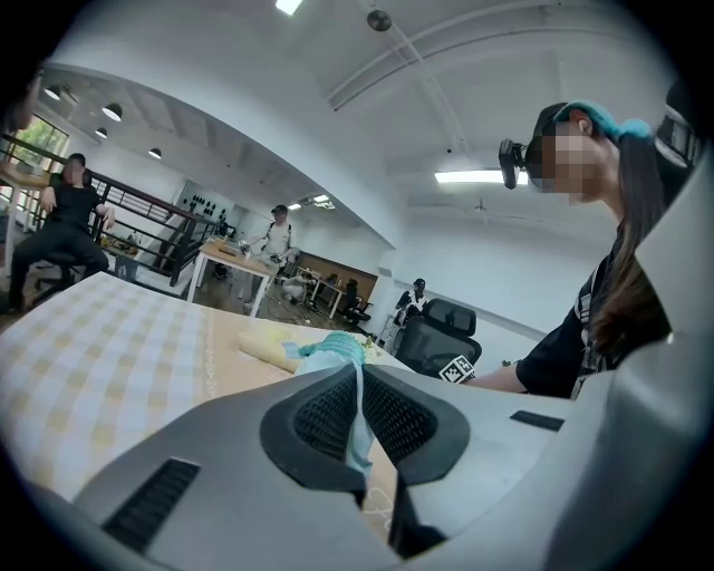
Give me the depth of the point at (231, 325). Approximately 17.2 inches.
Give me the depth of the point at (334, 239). Approximately 214.7 inches.
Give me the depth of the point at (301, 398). Approximately 2.6 inches.
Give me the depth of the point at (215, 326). Approximately 15.3 inches.
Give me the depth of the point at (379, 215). Approximately 133.7 inches.
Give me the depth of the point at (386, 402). Approximately 3.2 inches.
